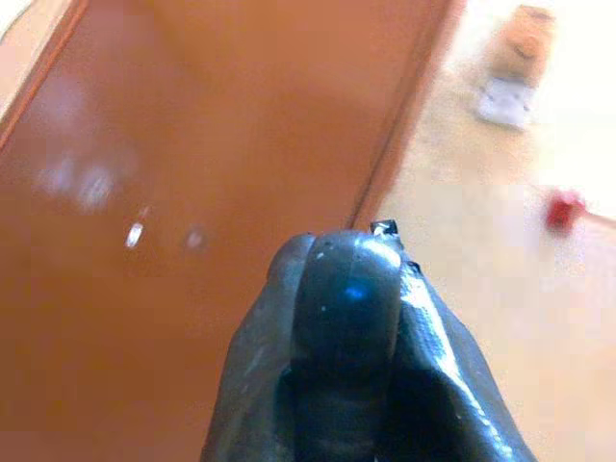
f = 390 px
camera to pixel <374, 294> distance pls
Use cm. approx. 6cm
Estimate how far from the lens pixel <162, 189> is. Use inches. approx. 33in
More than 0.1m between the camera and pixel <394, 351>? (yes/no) no
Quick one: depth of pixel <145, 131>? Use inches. approx. 34in
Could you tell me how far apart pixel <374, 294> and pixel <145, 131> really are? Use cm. approx. 91cm
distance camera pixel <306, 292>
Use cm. approx. 6cm
